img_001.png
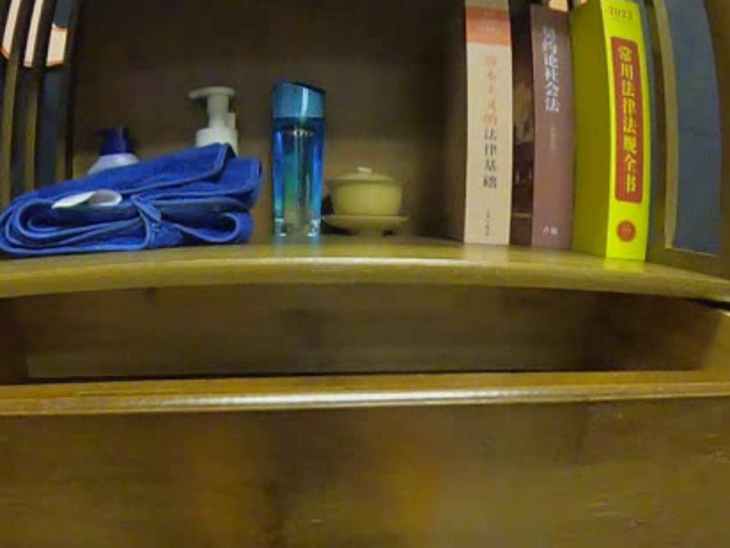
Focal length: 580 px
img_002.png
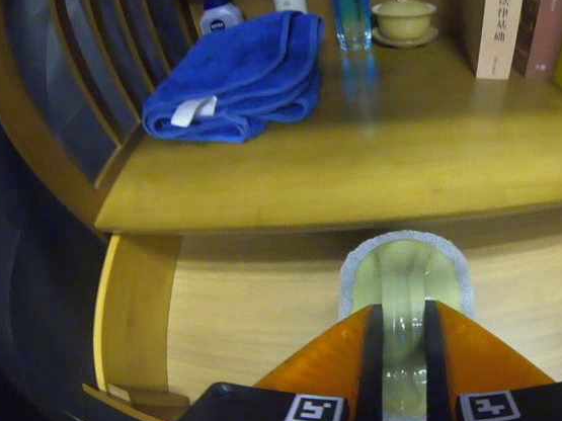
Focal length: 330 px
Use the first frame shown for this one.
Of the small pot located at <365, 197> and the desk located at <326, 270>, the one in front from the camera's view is the desk.
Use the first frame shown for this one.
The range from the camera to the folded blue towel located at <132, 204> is 36.5 cm.
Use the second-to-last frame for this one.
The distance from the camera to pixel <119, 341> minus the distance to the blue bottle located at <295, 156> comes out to -14.8 cm.
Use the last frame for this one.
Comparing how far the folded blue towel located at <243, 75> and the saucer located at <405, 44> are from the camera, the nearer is the folded blue towel.
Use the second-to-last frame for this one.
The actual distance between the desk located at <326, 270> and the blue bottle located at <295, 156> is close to 32.3 cm.
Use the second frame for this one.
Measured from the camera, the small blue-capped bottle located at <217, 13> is 37.9 cm away.
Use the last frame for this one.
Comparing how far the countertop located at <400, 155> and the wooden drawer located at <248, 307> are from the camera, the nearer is the countertop.
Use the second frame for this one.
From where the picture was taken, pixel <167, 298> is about 36.4 cm away.
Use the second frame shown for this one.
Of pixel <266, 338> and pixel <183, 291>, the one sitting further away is pixel <183, 291>.
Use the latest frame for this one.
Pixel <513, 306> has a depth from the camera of 24.7 cm.
